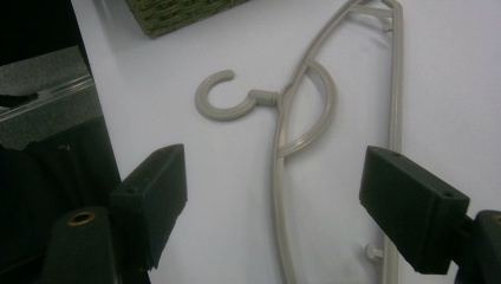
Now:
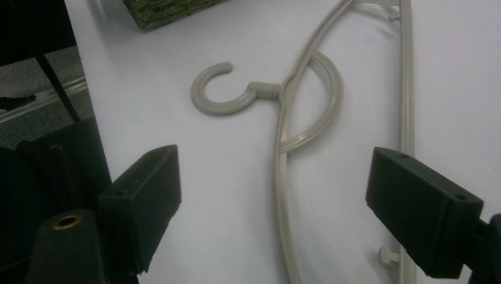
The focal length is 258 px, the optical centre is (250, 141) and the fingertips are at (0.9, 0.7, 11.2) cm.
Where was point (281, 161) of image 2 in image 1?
[279, 165]
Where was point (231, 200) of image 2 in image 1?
[231, 201]
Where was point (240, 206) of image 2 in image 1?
[240, 206]
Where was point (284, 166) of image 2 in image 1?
[281, 169]
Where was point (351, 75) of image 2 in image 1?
[345, 83]
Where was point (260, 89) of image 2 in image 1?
[260, 96]
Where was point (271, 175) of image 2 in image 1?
[269, 178]
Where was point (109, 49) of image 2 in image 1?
[116, 55]
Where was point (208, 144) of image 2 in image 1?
[211, 148]
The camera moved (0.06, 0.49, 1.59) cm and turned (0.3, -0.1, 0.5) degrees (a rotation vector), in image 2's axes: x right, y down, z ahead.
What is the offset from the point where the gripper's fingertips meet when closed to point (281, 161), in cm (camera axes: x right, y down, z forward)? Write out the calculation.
Same point in image 1: (279, 165)
Lens distortion: small
Without the rotation = (279, 165) rotated by (-0.3, 0.1, -0.5) degrees = (280, 166)
Disparity in y = 166 - 161 = 5 px, too small to triangulate
Depth by eye ≈ 19.1 cm
Right of the camera = (x - centre x) · depth / focal length = (281 - 250) · 19.1 / 258 = 2.3 cm
Down from the camera = (y - centre y) · depth / focal length = (161 - 141) · 19.1 / 258 = 1.5 cm
Offset = (right, down, depth) - fingertips = (2.3, 1.5, 19.1) - (0.9, 0.7, 11.2) = (1.4, 0.8, 7.9) cm
Would closing now pinch that exact spot? no
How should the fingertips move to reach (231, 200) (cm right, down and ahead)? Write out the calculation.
Same point in image 1: (231, 201)
Lens distortion: small
Without the rotation = (231, 201) rotated by (-0.3, 0.1, -0.5) degrees = (232, 203)
Disparity in y = 203 - 200 = 3 px, too small to triangulate
Depth by eye ≈ 18.6 cm
Right of the camera = (x - centre x) · depth / focal length = (231 - 250) · 18.6 / 258 = -1.4 cm
Down from the camera = (y - centre y) · depth / focal length = (200 - 141) · 18.6 / 258 = 4.3 cm
Offset = (right, down, depth) - fingertips = (-1.4, 4.3, 18.6) - (0.9, 0.7, 11.2) = (-2.3, 3.6, 7.4) cm
Would closing now pinch that exact spot? no
